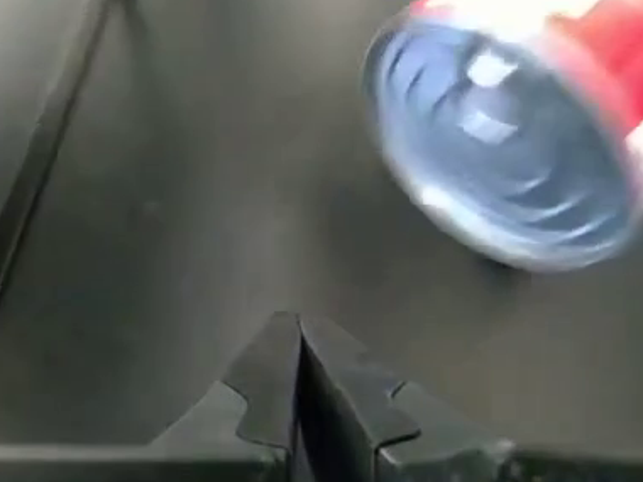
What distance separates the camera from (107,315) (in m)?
0.179

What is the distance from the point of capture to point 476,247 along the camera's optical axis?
17.5 cm

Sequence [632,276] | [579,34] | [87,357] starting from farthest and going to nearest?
[632,276] > [87,357] > [579,34]

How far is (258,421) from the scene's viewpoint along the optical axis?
0.205ft

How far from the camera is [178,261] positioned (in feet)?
0.612

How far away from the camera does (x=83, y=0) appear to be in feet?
0.724

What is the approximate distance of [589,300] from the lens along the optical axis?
191mm

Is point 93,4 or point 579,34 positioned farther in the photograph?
point 93,4

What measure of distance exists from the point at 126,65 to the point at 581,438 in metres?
0.207

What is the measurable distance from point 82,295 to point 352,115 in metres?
0.118

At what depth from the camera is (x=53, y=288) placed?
18.1 centimetres

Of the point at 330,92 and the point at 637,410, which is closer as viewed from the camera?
the point at 637,410

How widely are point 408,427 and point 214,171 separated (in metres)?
0.151

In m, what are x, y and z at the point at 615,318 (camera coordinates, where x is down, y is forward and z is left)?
(0.025, 0.190, -0.094)

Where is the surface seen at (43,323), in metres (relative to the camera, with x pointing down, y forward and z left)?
(0.028, 0.177, 0.095)

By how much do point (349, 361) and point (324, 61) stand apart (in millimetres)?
160

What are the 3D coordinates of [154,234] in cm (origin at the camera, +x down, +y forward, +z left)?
(-0.2, 18.9, 5.9)

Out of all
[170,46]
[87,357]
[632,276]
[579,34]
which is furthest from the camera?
[170,46]

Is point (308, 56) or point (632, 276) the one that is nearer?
point (632, 276)

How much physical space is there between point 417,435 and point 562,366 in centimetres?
13.9

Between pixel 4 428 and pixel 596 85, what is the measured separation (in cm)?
19.0

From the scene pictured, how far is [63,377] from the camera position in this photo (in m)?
0.172

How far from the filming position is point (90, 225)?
18.9 centimetres
